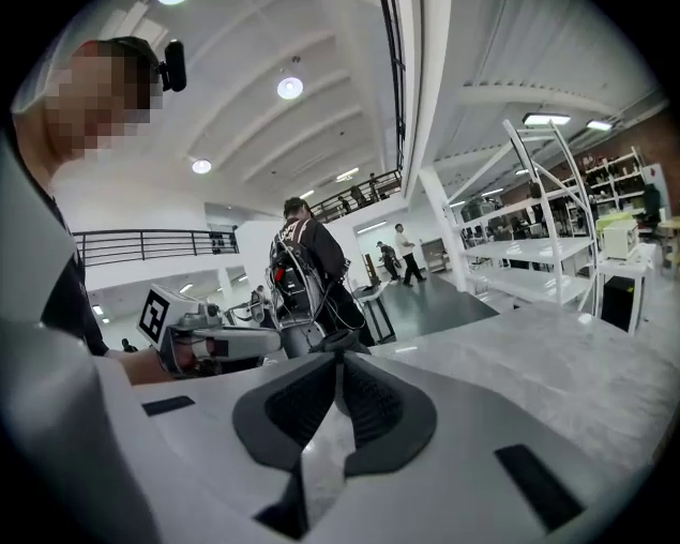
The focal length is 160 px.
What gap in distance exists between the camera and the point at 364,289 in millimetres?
1816

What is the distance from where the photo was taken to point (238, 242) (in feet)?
17.096

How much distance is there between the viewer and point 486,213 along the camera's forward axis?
4.761ft

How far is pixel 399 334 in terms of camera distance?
7.075 feet

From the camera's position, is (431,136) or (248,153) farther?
(248,153)

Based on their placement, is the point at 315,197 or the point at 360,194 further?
the point at 315,197

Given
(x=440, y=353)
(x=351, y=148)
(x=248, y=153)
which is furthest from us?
(x=351, y=148)

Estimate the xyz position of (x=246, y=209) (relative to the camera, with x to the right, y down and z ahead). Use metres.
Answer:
(-4.104, -2.776, 6.339)

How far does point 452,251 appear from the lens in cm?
246.9

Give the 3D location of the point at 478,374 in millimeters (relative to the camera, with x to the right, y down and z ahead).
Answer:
(357, 263, 299)

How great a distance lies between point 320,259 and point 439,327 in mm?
1922

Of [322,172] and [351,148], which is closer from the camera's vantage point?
[351,148]

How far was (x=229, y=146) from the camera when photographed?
406.1 centimetres

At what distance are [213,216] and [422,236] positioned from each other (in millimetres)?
8383

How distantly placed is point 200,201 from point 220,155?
5.809 ft

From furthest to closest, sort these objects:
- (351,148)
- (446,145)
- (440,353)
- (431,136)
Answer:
(351,148) > (446,145) > (431,136) > (440,353)

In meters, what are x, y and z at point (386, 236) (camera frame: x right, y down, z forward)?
(1.717, -1.342, 5.852)

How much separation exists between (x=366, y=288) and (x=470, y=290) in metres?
2.066

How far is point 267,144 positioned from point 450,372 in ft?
23.396

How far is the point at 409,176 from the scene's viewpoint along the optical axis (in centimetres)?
322.0

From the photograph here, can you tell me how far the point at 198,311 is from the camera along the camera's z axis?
174mm

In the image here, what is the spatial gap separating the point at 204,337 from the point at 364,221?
18.014 ft

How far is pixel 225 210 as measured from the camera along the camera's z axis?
19.310ft
